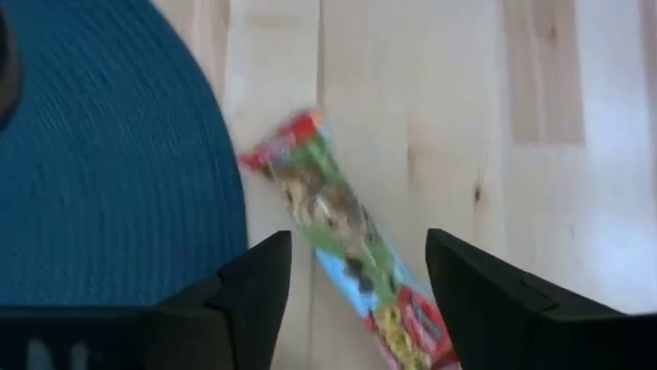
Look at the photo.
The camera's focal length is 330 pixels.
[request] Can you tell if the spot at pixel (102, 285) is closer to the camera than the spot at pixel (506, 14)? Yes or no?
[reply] Yes
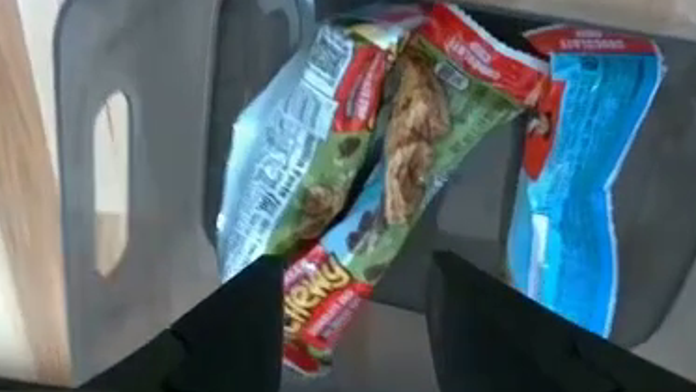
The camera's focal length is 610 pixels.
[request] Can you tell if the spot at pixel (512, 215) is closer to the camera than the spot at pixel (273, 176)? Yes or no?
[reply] No
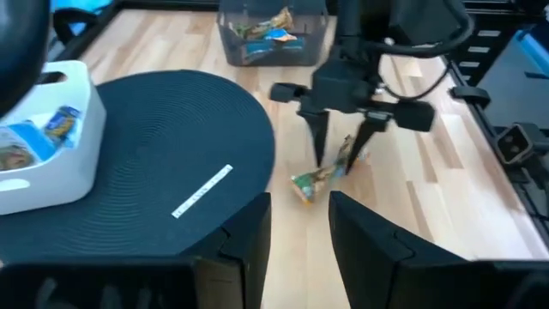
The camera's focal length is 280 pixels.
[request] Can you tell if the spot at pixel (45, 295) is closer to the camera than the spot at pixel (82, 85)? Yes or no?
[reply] Yes
